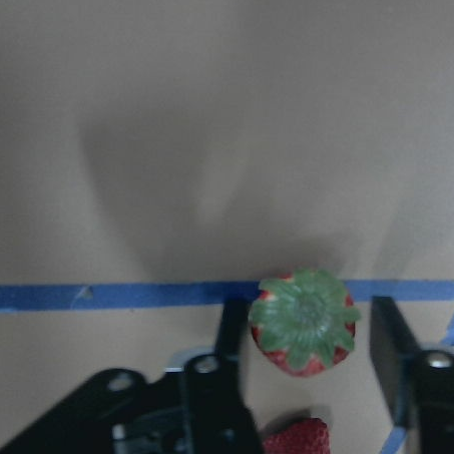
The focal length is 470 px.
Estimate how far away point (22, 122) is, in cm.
10.5
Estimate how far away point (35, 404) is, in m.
0.15
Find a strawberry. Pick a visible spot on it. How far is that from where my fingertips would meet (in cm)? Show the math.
Where the fingertips would meet: at (311, 326), depth ≈ 15.9 cm
Strawberry: at (304, 314), depth ≈ 13.1 cm
Ahead = object depth − fingertip depth = 13.1 − 15.9 = -2.8 cm
Right of the fingertips ≈ -0.4 cm
Down from the fingertips ≈ -1.0 cm
Distance = √(ahead² + right² + down²) = √((-2.8)² + (-0.4)² + (-1.0)²) = 3.0 cm
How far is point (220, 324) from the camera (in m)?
0.14
